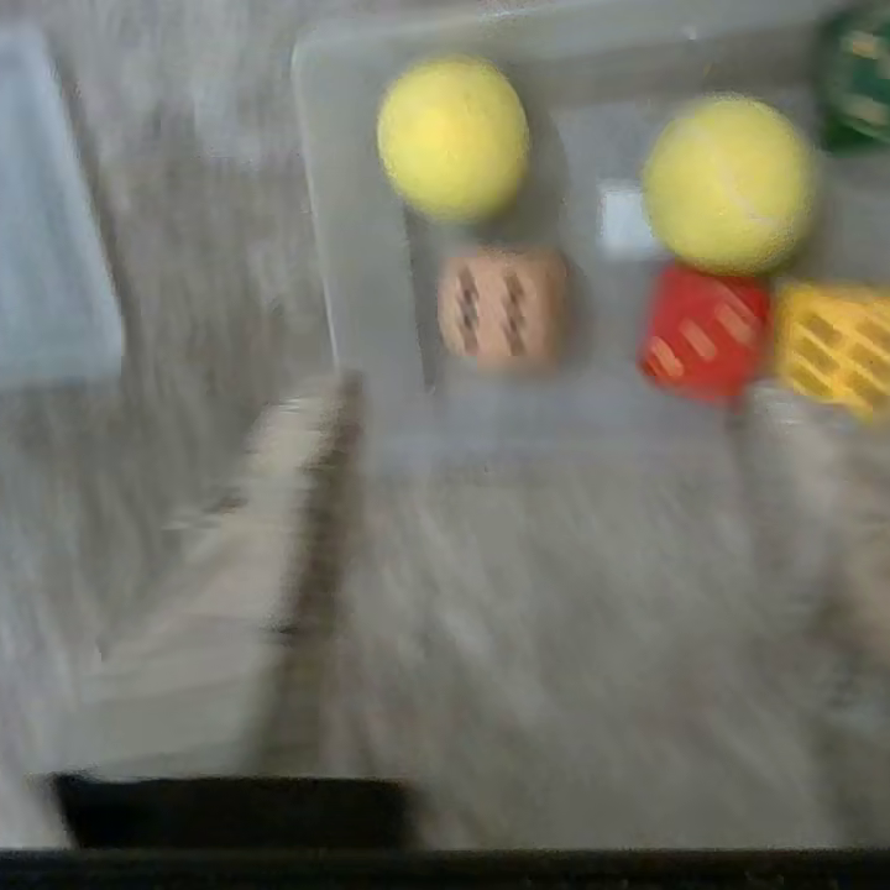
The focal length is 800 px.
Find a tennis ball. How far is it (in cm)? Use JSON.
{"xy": [453, 119], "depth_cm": 31.2}
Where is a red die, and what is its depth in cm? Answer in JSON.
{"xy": [705, 344], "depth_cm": 32.7}
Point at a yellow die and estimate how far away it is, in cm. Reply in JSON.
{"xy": [848, 350], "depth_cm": 30.7}
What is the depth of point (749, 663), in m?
0.398
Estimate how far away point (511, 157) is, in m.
0.317
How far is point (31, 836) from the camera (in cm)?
62.4
